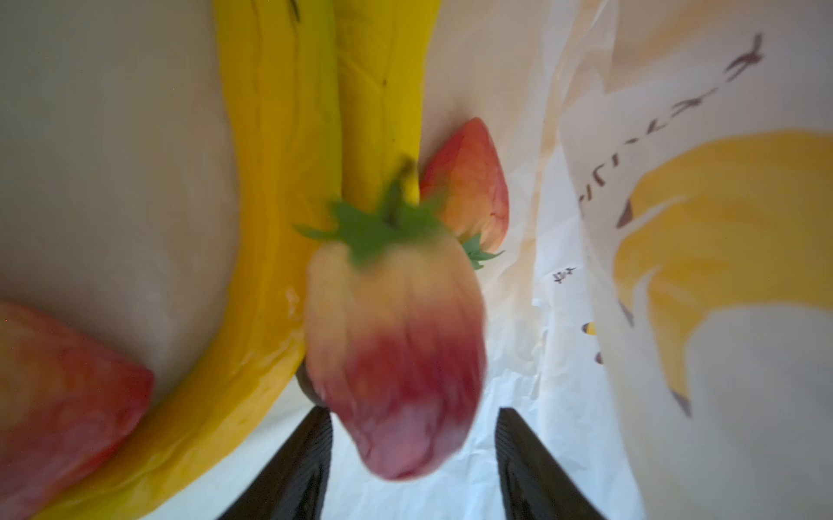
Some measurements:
Suppose the fingertips of the gripper sit at the origin. Along the camera axes, x forward, y right, z down, where is the curved banana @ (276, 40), in centimeters?

(-2.7, -3.3, -9.8)

